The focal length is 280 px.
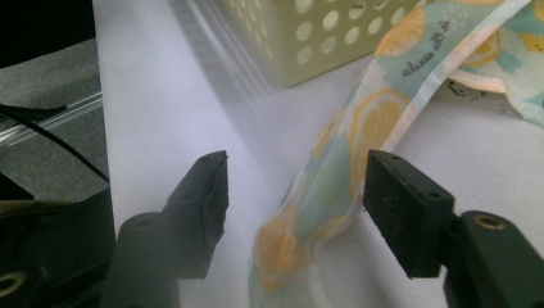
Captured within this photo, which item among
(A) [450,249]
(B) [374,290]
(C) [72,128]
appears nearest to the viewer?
(A) [450,249]

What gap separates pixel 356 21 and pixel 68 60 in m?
1.705

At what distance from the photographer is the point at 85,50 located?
1.429m

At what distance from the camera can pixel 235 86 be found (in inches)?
6.98

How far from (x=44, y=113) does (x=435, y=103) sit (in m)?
1.516

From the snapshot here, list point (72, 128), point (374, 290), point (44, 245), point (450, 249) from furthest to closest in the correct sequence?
point (72, 128) → point (44, 245) → point (374, 290) → point (450, 249)

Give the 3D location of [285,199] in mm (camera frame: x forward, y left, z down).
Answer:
(132, -7, 22)

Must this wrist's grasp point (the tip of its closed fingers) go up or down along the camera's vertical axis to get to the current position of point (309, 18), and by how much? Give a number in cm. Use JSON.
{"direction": "up", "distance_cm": 7.0}

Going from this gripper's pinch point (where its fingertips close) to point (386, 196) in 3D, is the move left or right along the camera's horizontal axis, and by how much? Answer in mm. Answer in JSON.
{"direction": "right", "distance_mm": 25}

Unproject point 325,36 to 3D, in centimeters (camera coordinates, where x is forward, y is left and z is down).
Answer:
(14.4, -2.8, -6.1)

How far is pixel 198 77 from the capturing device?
0.188m

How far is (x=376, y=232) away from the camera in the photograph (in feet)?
0.398

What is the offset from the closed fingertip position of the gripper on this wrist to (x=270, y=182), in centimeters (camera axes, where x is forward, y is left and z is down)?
(2.6, 1.0, 0.8)

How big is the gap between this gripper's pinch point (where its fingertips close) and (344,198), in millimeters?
29

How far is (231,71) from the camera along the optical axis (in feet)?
0.609

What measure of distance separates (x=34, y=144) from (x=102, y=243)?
121.1cm

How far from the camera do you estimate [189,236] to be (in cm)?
7.0

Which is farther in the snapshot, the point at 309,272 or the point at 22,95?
the point at 22,95

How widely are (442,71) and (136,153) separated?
6.38 inches

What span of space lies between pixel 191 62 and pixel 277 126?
0.289ft

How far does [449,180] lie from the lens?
5.06 inches

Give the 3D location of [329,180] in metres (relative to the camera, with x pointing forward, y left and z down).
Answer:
(0.123, -0.025, 0.012)

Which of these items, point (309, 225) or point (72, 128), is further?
point (72, 128)

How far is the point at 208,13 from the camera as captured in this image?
22.6 cm

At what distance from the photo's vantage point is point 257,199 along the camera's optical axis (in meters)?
0.135

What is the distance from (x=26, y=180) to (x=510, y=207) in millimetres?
1380

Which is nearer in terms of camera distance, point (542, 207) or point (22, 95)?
point (542, 207)
